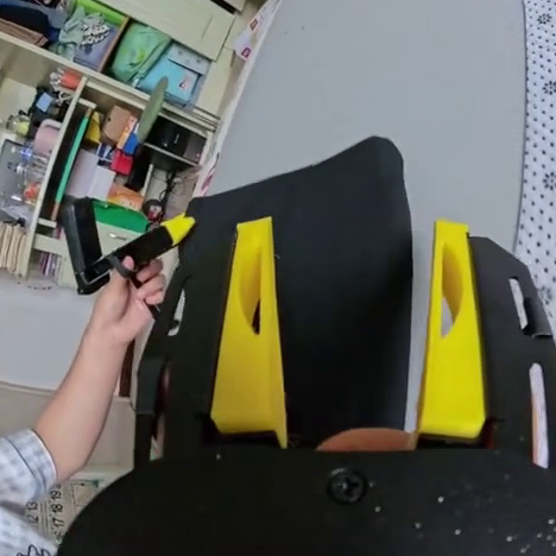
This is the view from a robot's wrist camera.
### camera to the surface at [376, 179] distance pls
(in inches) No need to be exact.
Around 9 inches

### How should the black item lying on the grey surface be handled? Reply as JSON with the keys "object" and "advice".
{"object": "black cloth-like item", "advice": "Pinch it gently near an edge and move it slowly so it does not bunch up or slip."}

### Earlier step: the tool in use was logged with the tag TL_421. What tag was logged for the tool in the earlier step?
The tool was logged with the tag TL_421.

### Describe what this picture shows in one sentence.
A gripper with yellow fingers is over a black, cloth-like item on a grey surface, while a person's hand holds another yellow-tipped device on the left near cluttered shelves.

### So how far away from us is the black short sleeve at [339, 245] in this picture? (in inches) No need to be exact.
Around 10 inches

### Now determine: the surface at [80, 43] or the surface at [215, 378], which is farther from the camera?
The surface at [80, 43]

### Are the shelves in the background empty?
No, the shelves are filled with many items.

